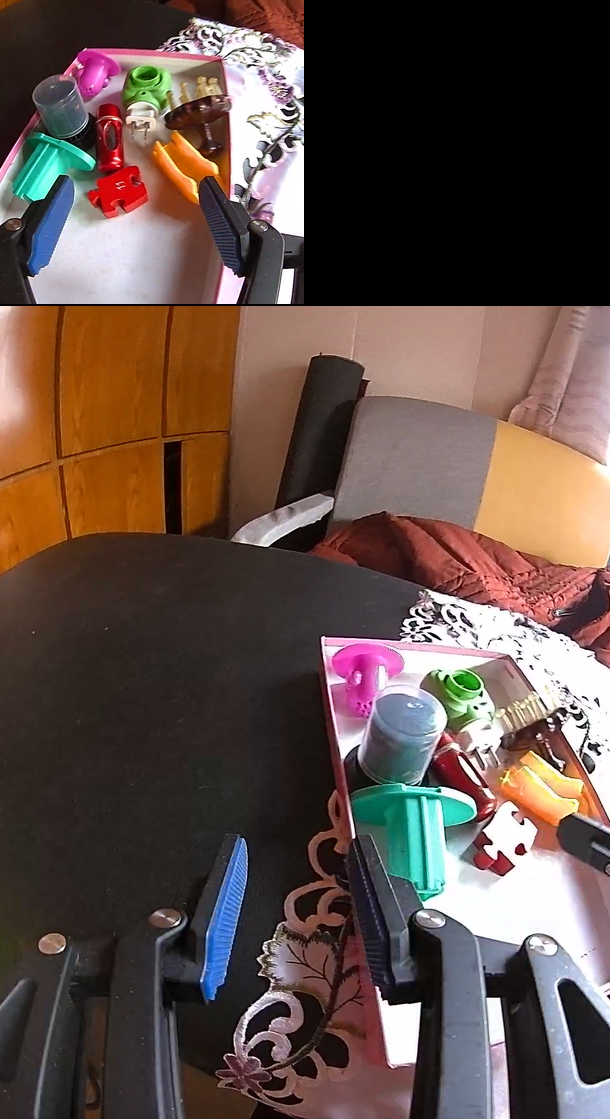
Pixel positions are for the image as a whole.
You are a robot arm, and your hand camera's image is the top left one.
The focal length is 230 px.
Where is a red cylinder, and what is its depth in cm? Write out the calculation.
Position in the image: (109, 137)
Opposite edges: (96, 139), (122, 138)
Span in pixels = √((122 - 96)² + (139 - 138)²) = 26 px
Real span ≈ 2.3 cm
Depth = focal length × real span / span in pixels = 230 × 2.3 / 26 = 20.3 cm
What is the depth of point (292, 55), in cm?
31.1
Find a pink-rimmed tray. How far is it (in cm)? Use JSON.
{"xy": [18, 144], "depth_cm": 19.8}
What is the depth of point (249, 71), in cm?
28.6
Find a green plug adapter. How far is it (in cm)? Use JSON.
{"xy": [143, 92], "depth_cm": 22.1}
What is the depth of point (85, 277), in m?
0.140
